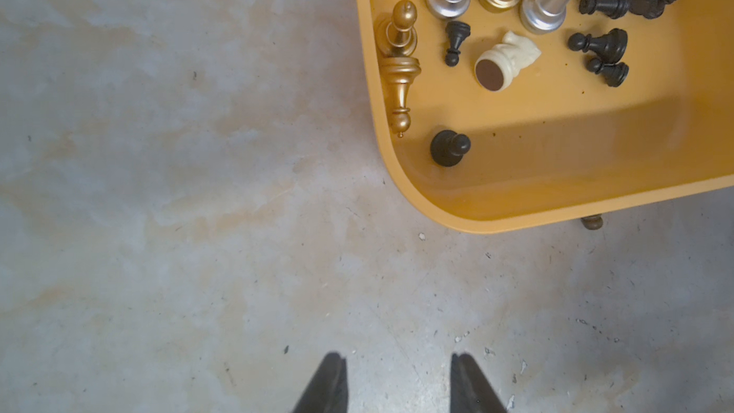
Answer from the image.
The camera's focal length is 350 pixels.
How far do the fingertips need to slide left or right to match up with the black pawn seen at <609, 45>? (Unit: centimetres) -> Roughly 14.4 centimetres right.
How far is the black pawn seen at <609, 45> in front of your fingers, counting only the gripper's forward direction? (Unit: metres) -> It's 0.172 metres.
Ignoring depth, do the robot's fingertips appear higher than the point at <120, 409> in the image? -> Yes.
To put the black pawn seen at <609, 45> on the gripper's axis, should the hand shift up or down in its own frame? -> Go up.
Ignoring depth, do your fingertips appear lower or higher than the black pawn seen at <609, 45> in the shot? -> The fingertips are lower in the shot.
